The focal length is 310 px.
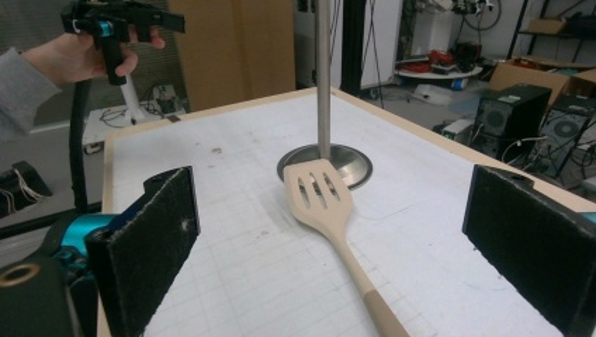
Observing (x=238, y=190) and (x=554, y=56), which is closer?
(x=238, y=190)

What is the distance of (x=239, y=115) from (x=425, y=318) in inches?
21.49

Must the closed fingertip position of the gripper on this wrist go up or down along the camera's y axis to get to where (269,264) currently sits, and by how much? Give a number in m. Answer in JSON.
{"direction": "down", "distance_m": 0.091}

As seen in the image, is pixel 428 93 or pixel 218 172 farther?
pixel 428 93

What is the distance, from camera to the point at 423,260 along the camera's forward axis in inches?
12.32

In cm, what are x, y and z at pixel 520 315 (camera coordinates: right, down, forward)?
(18.8, 12.3, 25.4)

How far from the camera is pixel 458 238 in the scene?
333 millimetres

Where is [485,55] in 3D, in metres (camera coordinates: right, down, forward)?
(1.886, -1.137, 3.028)

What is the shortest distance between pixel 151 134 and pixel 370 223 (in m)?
0.49

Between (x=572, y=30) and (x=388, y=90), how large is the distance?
139.5cm

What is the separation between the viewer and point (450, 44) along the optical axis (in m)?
3.12

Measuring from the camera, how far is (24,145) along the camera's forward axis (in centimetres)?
217.8

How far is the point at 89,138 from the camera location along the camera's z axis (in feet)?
6.60

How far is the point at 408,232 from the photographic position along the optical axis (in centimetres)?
34.5

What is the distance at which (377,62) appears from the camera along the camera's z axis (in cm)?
244.6

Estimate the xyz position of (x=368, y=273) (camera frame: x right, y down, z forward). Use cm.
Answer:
(7.2, 10.4, 30.4)

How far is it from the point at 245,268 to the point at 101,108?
2.81 meters

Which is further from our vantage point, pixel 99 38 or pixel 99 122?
pixel 99 122

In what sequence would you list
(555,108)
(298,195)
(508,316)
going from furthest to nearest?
1. (555,108)
2. (298,195)
3. (508,316)

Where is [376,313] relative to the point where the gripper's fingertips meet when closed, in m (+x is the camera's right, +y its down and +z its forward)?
(0.058, 0.115, 0.146)

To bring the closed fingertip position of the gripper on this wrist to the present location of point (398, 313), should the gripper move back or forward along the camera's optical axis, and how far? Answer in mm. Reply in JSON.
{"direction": "forward", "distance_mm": 153}

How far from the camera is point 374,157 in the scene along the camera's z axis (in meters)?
0.49

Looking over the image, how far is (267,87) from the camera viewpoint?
2.17 metres

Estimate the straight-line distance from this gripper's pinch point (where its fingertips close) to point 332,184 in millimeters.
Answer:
275

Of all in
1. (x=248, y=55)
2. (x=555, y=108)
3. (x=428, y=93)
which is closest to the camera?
(x=555, y=108)

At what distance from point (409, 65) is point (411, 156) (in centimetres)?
264.0

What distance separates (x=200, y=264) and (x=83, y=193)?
0.34 meters
